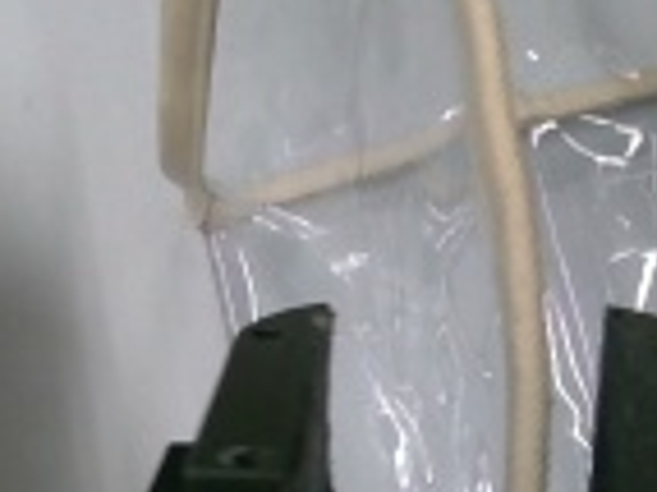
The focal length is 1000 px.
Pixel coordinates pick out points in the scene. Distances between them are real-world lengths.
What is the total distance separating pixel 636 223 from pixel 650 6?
79 mm

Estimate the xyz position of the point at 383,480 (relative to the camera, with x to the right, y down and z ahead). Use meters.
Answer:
(0.016, 0.066, 0.278)

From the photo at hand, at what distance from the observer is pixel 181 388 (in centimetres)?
29.6

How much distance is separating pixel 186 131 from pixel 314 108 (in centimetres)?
10.9

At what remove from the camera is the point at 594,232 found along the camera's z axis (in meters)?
0.300

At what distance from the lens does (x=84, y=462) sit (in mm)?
290

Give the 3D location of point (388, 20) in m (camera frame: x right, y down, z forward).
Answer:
(0.020, -0.074, 0.336)

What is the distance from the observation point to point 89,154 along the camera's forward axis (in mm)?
330

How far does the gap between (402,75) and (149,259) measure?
10.0 cm

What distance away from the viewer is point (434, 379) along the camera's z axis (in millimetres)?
288

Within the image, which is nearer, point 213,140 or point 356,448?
point 356,448

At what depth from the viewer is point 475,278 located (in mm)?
298

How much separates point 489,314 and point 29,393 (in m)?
0.139

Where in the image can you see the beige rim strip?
(516, 452)

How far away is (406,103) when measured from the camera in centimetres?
32.4

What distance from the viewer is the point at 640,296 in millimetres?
291
